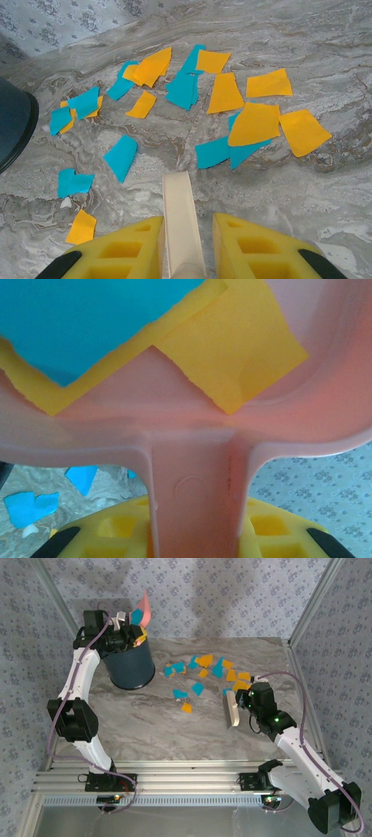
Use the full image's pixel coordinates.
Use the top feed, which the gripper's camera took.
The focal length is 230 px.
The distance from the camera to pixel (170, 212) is 16cm.
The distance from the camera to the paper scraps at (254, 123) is 31cm.
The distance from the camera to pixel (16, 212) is 38cm.
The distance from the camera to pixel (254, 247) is 7cm.
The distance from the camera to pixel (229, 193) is 28cm.
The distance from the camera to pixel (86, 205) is 34cm.
